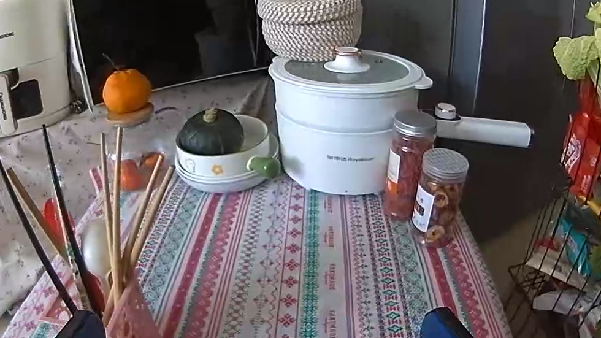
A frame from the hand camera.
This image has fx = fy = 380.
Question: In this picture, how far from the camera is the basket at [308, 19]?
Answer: 48.5 centimetres

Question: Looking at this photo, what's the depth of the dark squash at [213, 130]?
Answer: 55.6 centimetres

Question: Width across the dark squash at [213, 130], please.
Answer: 9.9 centimetres

